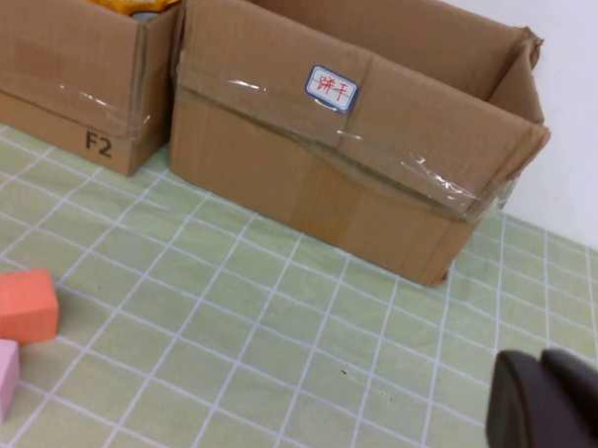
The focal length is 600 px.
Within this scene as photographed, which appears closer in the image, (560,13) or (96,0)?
(96,0)

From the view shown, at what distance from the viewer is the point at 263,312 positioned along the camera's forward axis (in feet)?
1.573

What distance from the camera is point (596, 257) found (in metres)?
0.676

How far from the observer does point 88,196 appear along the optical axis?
0.521m

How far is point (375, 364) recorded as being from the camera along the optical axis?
0.472 m

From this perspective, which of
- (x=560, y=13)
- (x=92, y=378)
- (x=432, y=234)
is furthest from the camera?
(x=560, y=13)

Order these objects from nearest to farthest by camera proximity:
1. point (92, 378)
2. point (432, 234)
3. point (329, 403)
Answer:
point (92, 378) < point (329, 403) < point (432, 234)

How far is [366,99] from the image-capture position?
1.487 ft

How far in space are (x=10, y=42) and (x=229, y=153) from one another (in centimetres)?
20.0

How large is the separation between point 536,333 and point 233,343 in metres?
0.285

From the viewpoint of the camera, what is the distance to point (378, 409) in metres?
0.441

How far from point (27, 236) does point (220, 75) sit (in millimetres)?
197

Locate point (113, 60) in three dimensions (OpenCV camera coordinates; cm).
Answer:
(-14.7, -13.0, 48.2)

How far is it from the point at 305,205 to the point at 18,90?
271mm

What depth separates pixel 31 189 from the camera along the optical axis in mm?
508

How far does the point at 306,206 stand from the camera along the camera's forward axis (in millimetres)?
540

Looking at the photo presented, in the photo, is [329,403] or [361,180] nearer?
[329,403]

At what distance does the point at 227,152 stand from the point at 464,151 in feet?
0.673

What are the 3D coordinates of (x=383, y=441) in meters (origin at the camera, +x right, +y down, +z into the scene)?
(0.060, 0.153, 0.423)

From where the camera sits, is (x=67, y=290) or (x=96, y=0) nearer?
(x=67, y=290)

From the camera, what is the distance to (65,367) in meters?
0.398

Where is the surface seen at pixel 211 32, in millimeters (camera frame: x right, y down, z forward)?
(-68, -149, 470)

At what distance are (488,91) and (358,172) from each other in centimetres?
19.7
